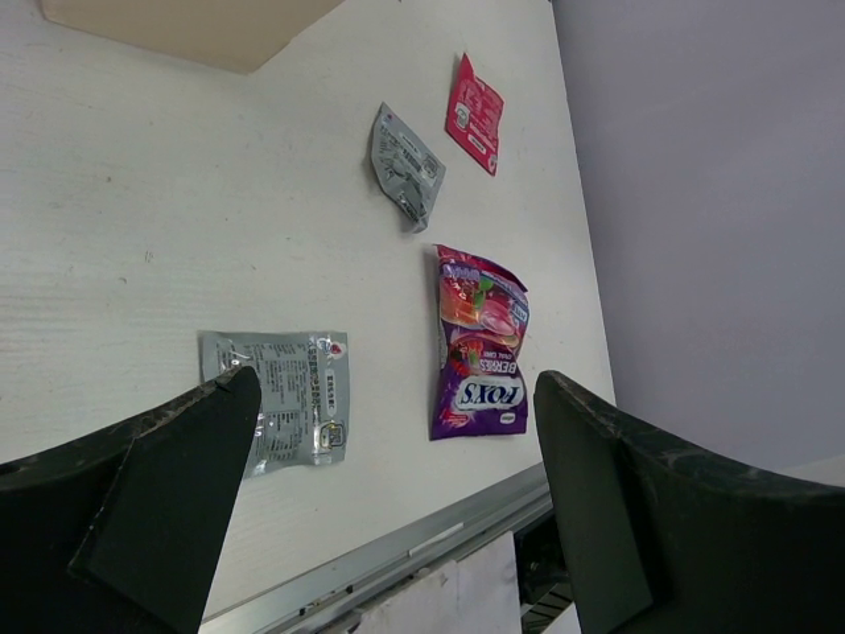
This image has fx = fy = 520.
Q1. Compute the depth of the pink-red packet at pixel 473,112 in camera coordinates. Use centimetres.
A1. Maybe 57.0cm.

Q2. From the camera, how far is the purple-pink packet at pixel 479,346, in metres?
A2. Roughly 0.470m from the viewpoint.

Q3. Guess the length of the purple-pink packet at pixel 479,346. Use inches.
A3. close to 6.5in

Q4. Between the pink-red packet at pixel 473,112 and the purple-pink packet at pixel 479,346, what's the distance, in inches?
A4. It comes to 10.7in.

